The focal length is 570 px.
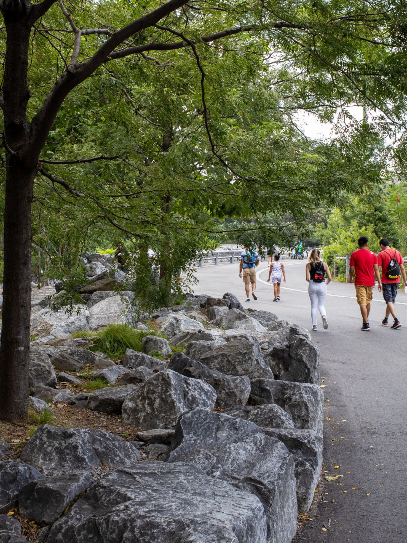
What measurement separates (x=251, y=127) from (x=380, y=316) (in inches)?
240

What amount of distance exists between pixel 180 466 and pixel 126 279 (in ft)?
10.5

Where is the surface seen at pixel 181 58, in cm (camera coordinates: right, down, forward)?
(-25, -236, 631)

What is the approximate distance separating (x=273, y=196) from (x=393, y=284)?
8.81 metres

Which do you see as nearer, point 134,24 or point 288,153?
point 134,24

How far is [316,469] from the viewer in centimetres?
474

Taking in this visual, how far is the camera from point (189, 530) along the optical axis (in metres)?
2.79

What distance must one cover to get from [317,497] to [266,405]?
961 mm

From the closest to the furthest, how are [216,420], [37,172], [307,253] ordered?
[216,420] → [37,172] → [307,253]

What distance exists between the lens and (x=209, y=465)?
402 cm

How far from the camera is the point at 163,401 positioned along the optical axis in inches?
214

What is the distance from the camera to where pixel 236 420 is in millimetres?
4671

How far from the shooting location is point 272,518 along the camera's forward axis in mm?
3622

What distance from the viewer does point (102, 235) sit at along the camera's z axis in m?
6.69

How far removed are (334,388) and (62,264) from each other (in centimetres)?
425

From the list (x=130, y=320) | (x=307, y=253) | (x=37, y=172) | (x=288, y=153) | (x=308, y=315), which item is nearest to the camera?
(x=37, y=172)

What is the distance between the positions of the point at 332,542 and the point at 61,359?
4.77 meters

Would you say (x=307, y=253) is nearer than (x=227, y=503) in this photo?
No

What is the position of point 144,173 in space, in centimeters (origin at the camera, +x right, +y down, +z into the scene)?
(-67, -112, 649)

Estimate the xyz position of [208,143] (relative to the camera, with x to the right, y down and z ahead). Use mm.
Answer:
(57, -1549, 6902)

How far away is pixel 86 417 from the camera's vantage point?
5.70 metres

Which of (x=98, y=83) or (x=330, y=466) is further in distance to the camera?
(x=98, y=83)

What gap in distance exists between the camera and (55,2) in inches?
247
